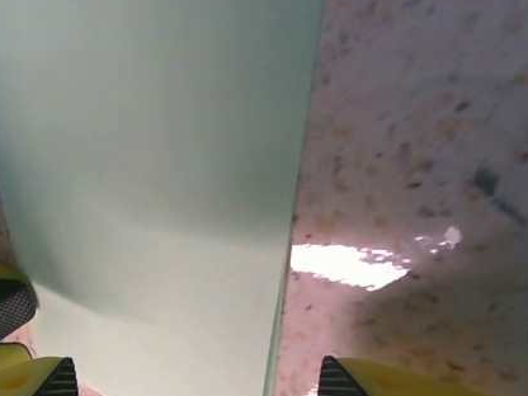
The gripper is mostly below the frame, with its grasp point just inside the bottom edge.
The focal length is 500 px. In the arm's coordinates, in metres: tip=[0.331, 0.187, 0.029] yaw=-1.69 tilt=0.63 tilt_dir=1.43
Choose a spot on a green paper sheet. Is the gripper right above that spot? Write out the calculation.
Green paper sheet: at (140, 20)
Spot straight below the gripper: (257, 317)
Offset right in the image ≈ -0.028 m
Offset up in the image ≈ 0.061 m
Image right, in the arm's axes = (cos(yaw), sin(yaw)) = (cos(-1.69), sin(-1.69)) = (-0.119, -0.993)
Image up, in the arm's axes = (-sin(yaw), cos(yaw)) = (0.993, -0.119)
Move = offset right × image right + offset up × image up = -0.028 × (-0.119, -0.993) + 0.061 × (0.993, -0.119) = (0.064, 0.021) m
Goal = tip + move = (0.331, 0.187) + (0.064, 0.021) = (0.395, 0.208) m
Length of the move = √(0.064² + 0.021²) = 0.067 m
Lined up (within 0.02 m)? 0.067 ≥ 0.02, so no
